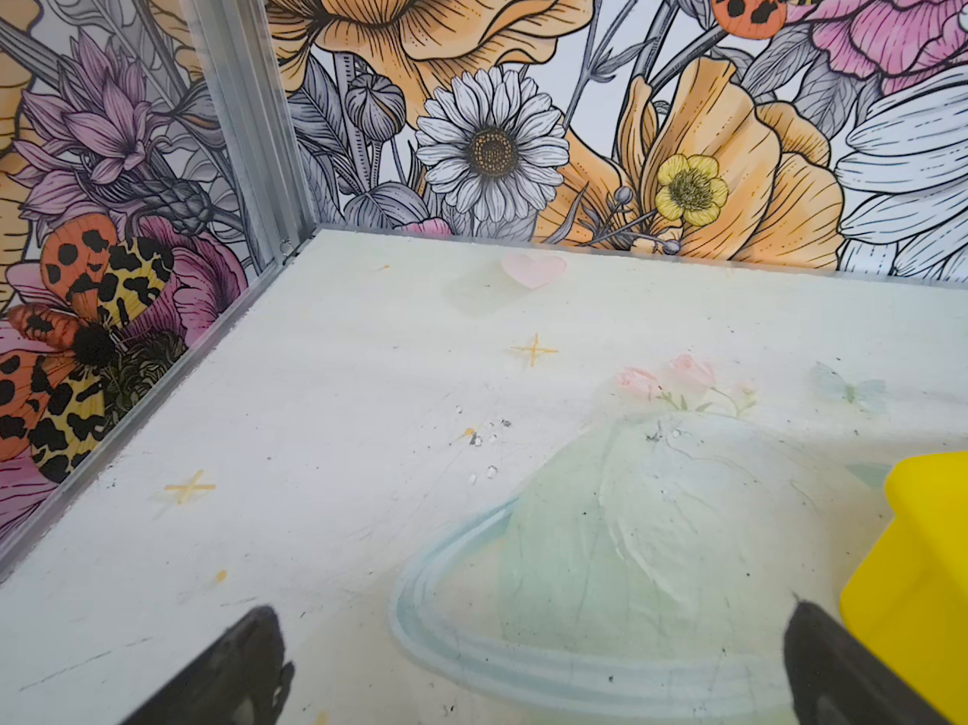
Q1. Quick check: fingertips to the printed butterfly at pixel (40, 398), along the approach axis, how far?
A1. About 18.5 centimeters

Q2. Gripper needs to go left or right to reach the printed butterfly at pixel (40, 398)?
A2. Left

